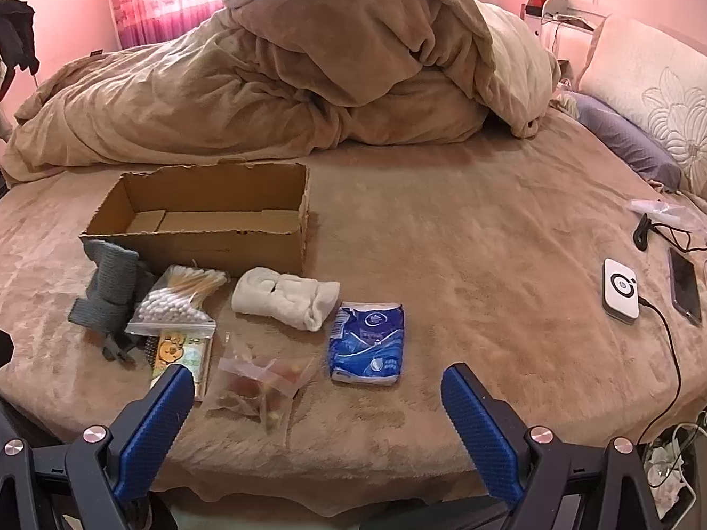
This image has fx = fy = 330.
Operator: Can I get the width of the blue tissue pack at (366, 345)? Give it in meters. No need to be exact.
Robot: 0.06 m.
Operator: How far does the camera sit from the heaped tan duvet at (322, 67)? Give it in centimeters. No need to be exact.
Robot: 41 cm.
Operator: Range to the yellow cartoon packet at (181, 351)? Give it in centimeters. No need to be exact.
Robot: 26 cm.
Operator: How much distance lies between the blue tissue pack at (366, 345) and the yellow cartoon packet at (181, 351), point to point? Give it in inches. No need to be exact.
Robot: 6 in.
